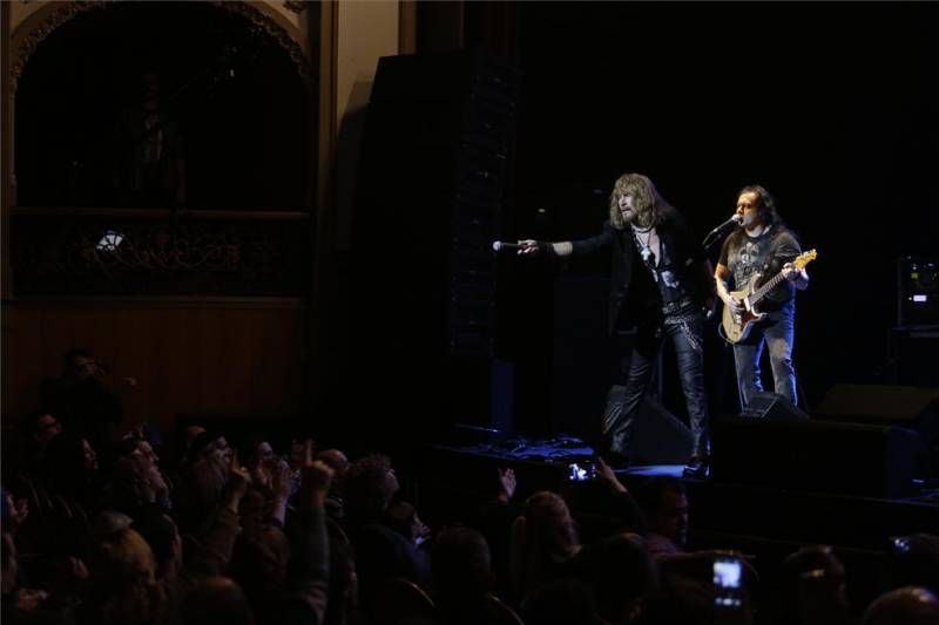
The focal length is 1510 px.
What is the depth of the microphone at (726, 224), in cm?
877.7
